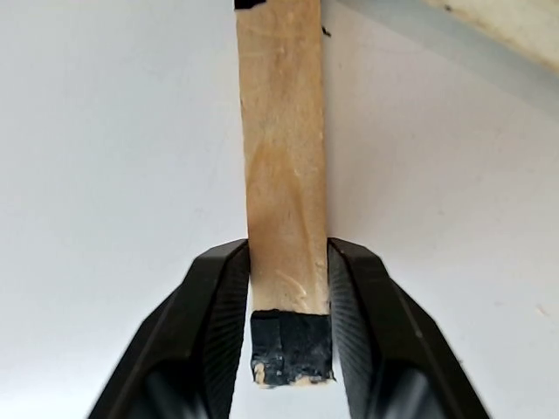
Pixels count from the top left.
The spot at pixel x=257, y=180 and the loose crossbar near x=282, y=175 sit about 0.9 cm from each other.
Of the spot at pixel x=217, y=209 and the loose crossbar near x=282, y=175, the one with the larger depth is the spot at pixel x=217, y=209.
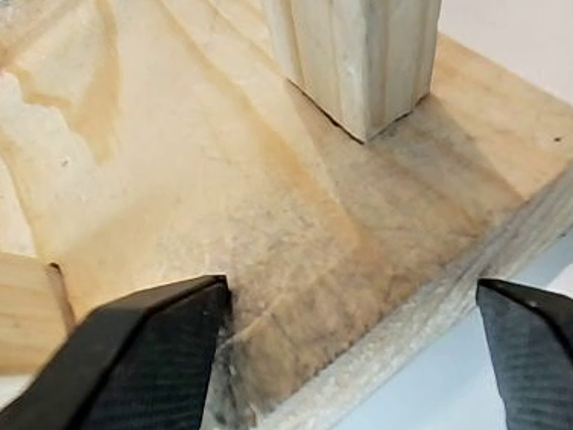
The spot at pixel x=376, y=269 and the spot at pixel x=398, y=55 sit about 4.5 cm from each other.
Of the spot at pixel x=286, y=224 and the seat board near x=155, y=152, the one with the larger depth is the seat board near x=155, y=152.
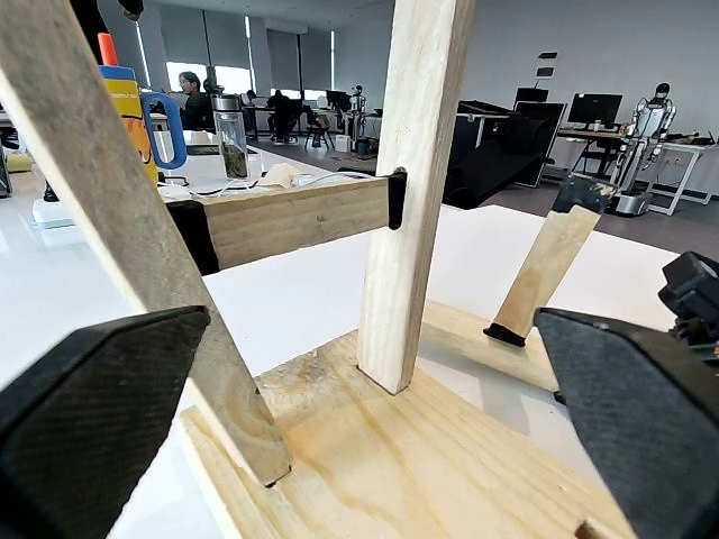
The fitted legs near x=416, y=191 and the spot at pixel x=400, y=499 sit about 14.4 cm from each other.
Of the fitted legs near x=416, y=191 and the spot at pixel x=112, y=200, the one with the larger depth is the fitted legs near x=416, y=191.
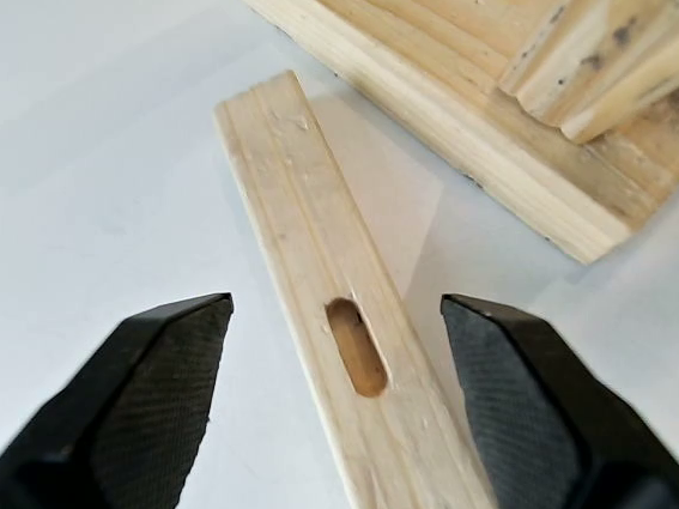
The spot at pixel x=276, y=217 and the loose slotted slat near x=349, y=339 sit about 4.8 cm from each other.
Of the spot at pixel x=329, y=386 and the spot at pixel x=276, y=217, the one with the larger depth is the spot at pixel x=276, y=217.
